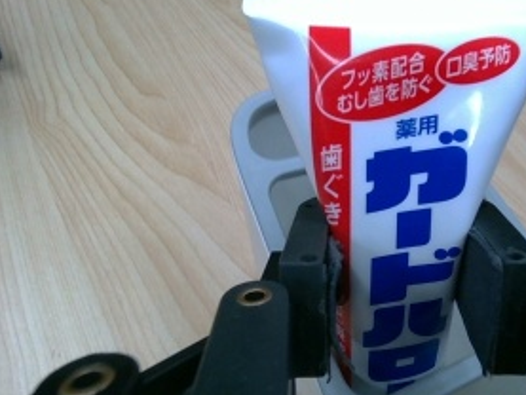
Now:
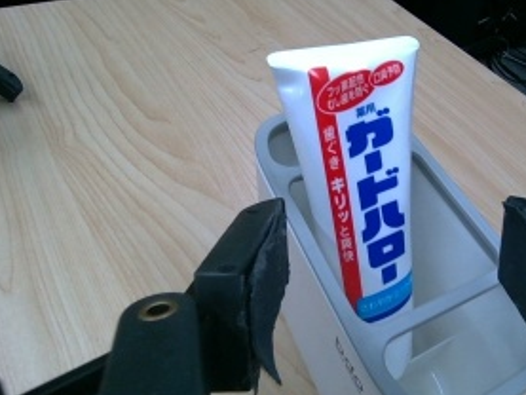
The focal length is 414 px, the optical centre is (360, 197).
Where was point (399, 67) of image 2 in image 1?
moved
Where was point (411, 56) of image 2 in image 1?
moved
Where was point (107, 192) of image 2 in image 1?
[87, 178]
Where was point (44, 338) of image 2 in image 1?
out of view
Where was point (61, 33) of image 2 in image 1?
out of view
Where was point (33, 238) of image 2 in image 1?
out of view
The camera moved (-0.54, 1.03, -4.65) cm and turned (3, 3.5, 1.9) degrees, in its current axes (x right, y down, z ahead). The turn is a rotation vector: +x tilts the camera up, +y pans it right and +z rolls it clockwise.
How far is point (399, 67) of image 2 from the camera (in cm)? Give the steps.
Same point in image 1: it moved, so can't triangulate
Depth ≈ 14.4 cm
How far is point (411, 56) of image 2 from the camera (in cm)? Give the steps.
Same point in image 1: it moved, so can't triangulate
Depth ≈ 14.3 cm
